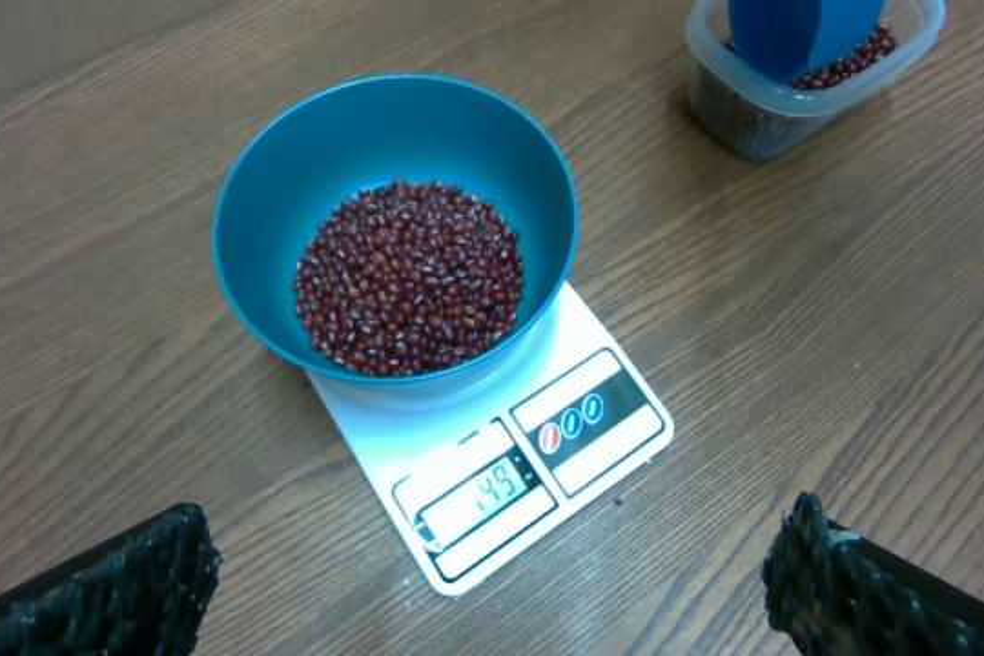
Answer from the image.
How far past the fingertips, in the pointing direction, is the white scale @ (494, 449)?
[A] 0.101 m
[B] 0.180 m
B
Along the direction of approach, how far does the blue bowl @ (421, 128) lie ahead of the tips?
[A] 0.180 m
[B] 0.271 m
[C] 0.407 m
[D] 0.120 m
B
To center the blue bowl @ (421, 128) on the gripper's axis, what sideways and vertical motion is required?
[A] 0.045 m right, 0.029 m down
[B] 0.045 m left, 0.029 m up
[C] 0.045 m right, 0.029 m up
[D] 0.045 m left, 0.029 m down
B
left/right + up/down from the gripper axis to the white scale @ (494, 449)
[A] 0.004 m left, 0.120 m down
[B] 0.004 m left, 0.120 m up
A
